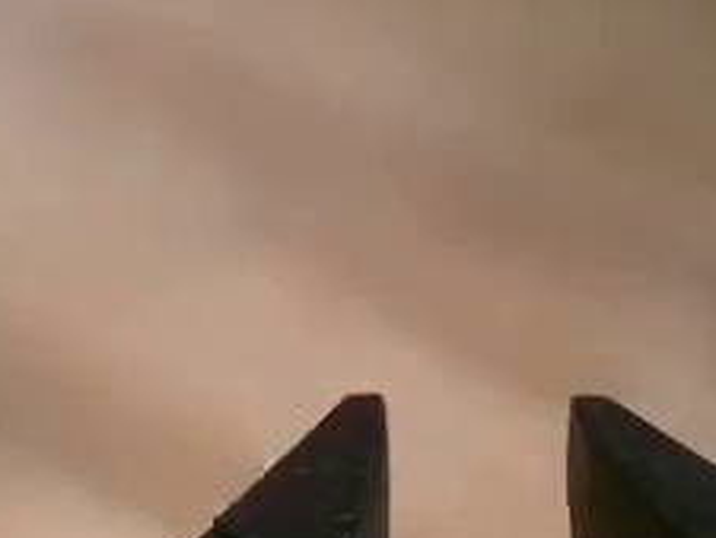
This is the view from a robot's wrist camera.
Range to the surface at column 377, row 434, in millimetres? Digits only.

98

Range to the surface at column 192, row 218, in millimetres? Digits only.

314

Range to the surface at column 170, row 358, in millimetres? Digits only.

325

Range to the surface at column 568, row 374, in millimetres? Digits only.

297

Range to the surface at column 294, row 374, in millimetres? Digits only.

316

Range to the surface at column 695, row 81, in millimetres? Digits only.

274

